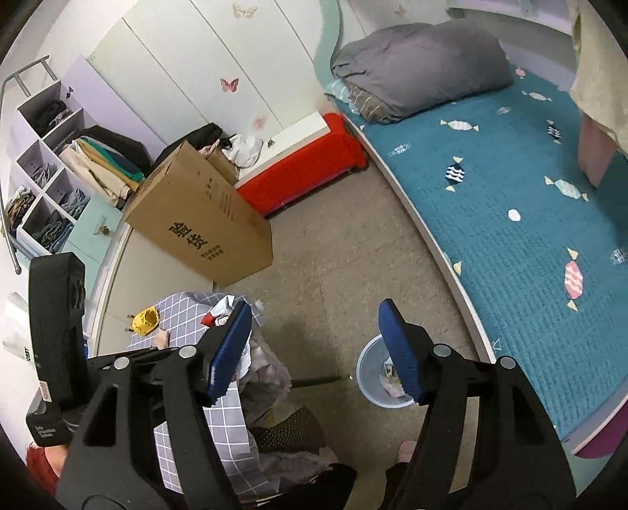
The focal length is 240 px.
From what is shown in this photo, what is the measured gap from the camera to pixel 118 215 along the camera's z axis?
1.040 meters

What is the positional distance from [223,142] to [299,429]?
5.045 ft

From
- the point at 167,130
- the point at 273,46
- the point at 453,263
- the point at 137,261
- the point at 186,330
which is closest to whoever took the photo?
the point at 186,330

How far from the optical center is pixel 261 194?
147.4 cm

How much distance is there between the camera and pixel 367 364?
0.705m

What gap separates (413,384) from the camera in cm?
6.8

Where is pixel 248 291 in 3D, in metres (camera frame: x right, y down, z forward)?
(-0.415, 0.303, 1.422)

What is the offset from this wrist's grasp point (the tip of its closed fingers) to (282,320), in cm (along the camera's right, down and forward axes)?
(-17.5, 36.9, 106.9)

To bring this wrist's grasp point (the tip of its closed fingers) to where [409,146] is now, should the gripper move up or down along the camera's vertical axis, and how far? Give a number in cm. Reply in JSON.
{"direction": "up", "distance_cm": 40.2}

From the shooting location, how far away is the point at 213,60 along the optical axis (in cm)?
106.7

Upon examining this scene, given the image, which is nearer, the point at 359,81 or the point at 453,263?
the point at 453,263

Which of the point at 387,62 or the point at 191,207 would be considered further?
the point at 191,207

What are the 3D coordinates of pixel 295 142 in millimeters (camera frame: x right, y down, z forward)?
(-122, -580, 1333)

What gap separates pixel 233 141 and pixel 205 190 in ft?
1.639

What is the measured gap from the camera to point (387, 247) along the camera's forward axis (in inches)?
45.03

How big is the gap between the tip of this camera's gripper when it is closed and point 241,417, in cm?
32.3

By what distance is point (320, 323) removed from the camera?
43.18 inches

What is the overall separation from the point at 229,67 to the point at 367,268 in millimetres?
1427

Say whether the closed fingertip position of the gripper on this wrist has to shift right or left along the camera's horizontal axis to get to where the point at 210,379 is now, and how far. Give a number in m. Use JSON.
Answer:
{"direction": "left", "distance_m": 0.037}

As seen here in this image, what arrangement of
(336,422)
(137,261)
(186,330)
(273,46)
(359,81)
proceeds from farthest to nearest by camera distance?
1. (273,46)
2. (137,261)
3. (359,81)
4. (336,422)
5. (186,330)

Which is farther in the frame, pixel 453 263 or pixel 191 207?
pixel 191 207

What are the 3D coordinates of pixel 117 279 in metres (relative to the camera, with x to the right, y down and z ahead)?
(-0.940, 0.180, 0.845)

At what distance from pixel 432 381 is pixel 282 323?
1202 mm

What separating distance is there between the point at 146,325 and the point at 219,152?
1143mm

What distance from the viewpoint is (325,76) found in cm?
127.6

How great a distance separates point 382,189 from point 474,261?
2.999 feet

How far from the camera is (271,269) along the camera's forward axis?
4.699 feet
